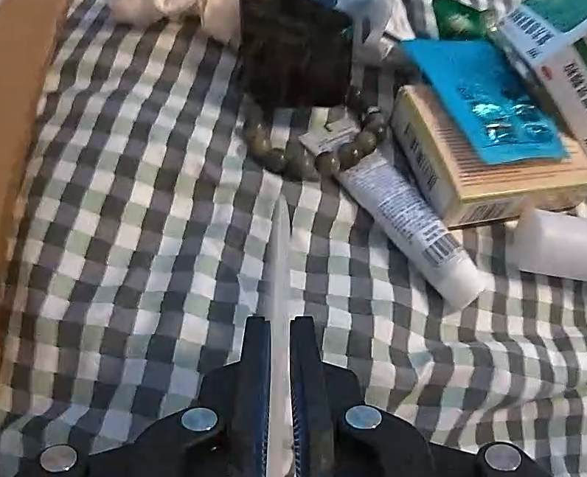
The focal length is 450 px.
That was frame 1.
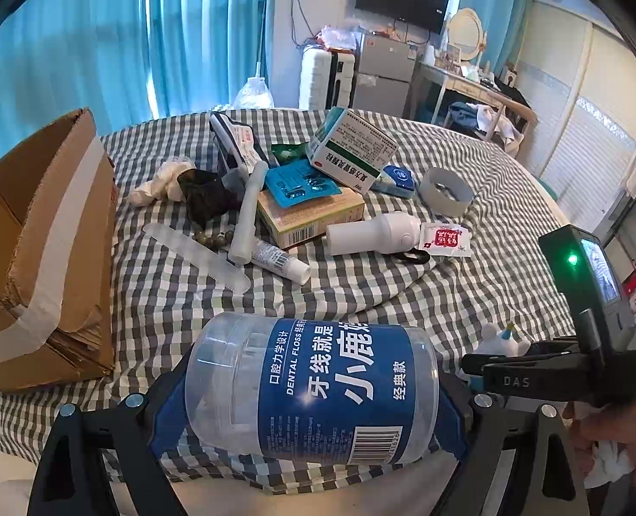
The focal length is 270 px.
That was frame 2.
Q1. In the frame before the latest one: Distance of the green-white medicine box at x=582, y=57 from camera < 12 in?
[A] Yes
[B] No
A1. A

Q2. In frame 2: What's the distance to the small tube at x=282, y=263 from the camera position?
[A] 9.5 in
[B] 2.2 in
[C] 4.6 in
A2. A

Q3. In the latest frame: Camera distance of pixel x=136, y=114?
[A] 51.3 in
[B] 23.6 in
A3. A

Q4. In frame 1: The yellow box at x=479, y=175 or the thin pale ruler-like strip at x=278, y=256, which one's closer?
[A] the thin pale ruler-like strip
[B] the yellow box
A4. A

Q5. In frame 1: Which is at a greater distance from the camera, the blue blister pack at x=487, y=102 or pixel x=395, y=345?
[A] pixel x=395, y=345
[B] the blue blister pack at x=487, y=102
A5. B

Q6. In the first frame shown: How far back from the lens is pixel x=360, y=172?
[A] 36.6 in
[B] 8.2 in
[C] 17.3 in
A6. B

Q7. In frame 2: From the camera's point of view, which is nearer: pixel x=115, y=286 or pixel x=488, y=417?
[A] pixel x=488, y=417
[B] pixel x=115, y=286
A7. A

